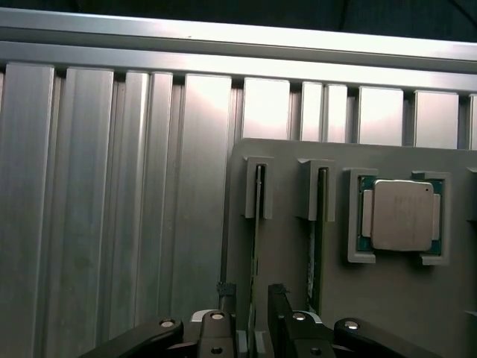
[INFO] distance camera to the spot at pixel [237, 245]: 0.191 m.
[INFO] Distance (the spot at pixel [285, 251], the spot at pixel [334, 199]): 0.047 m.
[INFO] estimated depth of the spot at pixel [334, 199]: 0.167 m.
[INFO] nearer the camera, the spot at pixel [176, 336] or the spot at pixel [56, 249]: The spot at pixel [176, 336].
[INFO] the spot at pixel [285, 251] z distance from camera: 0.188 m.
